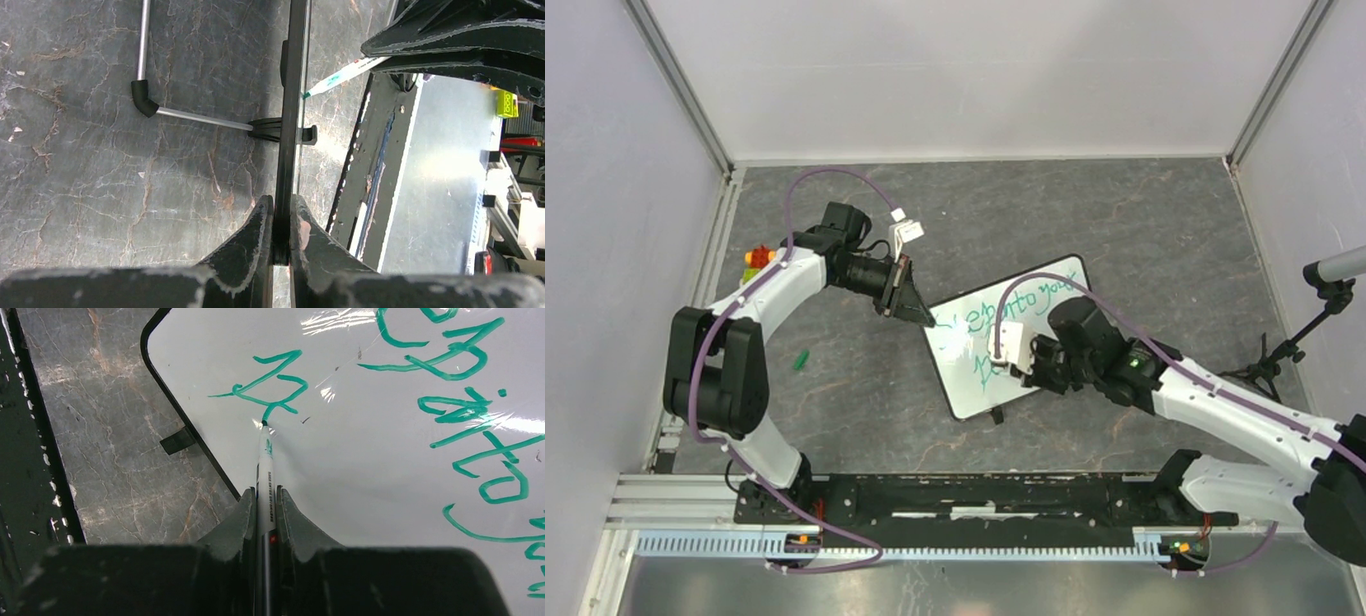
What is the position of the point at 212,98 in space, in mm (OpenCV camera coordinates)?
(-48, -45, 289)

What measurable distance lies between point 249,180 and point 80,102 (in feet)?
0.476

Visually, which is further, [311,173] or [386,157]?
[386,157]

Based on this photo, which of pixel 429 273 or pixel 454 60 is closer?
pixel 454 60

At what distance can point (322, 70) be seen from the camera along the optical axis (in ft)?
1.270

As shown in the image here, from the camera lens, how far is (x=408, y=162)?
52.5 centimetres

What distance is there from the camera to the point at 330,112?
0.397 metres

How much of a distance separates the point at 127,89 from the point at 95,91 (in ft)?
0.066

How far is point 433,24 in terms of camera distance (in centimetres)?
23.9

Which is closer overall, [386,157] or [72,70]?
[72,70]

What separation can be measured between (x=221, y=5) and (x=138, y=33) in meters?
0.079

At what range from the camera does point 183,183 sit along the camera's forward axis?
27.0cm

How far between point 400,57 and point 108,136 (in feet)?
0.683

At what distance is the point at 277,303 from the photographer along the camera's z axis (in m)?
0.046

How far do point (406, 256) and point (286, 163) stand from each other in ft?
1.522

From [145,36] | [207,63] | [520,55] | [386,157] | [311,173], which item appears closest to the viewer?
[520,55]

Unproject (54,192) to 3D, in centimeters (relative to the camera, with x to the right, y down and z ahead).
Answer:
(-12.8, 2.2, 21.2)

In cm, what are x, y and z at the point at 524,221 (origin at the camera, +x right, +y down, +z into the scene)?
(69.9, 18.6, 94.9)

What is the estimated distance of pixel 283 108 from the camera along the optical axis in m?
0.120

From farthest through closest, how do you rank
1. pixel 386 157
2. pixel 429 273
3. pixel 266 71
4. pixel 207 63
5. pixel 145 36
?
pixel 429 273, pixel 386 157, pixel 266 71, pixel 207 63, pixel 145 36

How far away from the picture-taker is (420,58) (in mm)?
248

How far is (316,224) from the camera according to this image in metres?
0.108

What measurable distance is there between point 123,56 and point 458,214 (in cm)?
65.4
